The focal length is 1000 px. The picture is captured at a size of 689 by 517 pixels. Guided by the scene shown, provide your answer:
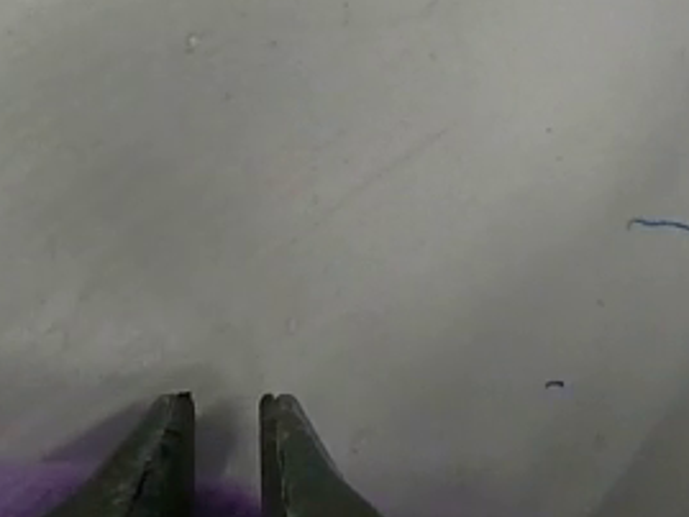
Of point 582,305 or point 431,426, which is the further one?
point 582,305

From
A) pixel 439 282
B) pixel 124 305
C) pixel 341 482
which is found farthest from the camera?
pixel 439 282

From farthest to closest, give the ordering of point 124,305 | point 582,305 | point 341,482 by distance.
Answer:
point 582,305
point 124,305
point 341,482

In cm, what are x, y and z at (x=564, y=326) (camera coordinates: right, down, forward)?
(4.3, 1.3, 19.8)

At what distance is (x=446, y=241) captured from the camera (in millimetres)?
181

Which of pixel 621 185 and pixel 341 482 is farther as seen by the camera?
pixel 621 185

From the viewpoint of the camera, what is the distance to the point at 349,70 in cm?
16.8

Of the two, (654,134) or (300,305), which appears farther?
(654,134)

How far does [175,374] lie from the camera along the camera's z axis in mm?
152

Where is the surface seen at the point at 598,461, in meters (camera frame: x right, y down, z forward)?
(0.051, 0.041, 0.205)

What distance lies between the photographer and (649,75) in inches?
8.26

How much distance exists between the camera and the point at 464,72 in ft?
0.60

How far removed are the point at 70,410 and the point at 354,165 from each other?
0.06 m

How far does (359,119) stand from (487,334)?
4.8cm

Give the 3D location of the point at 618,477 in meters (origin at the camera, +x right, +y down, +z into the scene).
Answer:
(0.056, 0.045, 0.208)

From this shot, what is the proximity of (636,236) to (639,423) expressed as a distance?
0.127ft

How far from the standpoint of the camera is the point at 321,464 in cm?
11.3

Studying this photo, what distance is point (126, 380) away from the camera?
0.486 ft

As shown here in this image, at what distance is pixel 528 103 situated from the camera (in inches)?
7.54

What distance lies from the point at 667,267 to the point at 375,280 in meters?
0.07

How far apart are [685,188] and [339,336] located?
92mm

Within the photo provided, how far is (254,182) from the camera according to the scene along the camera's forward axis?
15.9cm
